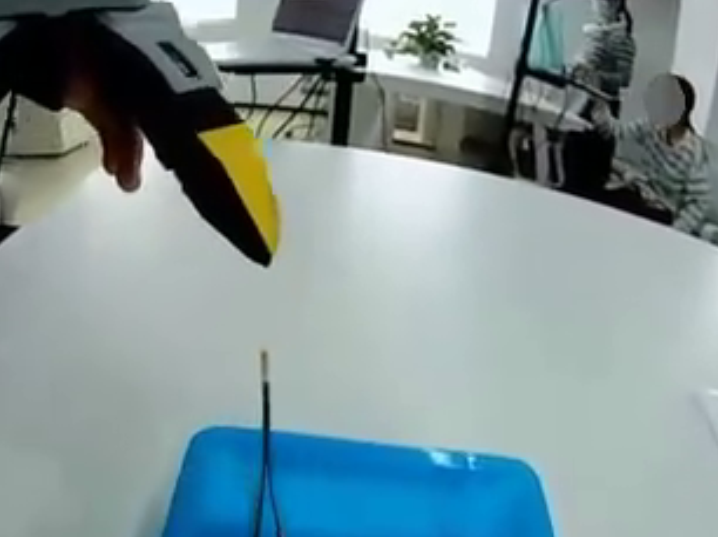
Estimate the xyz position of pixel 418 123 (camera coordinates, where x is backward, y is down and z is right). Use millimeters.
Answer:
(-3549, -1077, 460)

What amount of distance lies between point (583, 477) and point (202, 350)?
223mm

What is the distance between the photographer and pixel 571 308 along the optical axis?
391mm

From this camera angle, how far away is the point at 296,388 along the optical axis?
25.3cm

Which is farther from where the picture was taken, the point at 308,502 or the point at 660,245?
the point at 660,245

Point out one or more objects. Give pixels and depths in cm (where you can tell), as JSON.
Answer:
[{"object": "tweezers", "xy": [268, 418]}, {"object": "blue container", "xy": [461, 533], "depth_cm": 17.3}]

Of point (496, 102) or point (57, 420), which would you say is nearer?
point (57, 420)

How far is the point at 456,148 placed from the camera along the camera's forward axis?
9.204 feet

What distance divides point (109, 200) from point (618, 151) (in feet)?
6.70

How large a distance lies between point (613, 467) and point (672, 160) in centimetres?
193.2

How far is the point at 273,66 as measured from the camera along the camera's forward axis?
0.71 meters

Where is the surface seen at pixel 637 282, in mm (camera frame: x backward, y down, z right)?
(-479, 2, 303)

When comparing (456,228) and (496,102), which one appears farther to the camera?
(496,102)

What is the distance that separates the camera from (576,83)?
161.7 centimetres

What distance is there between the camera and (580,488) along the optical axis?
0.22 metres

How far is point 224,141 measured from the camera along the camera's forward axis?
15.3 cm

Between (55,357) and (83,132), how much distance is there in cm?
355.6

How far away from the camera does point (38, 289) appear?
0.958 feet
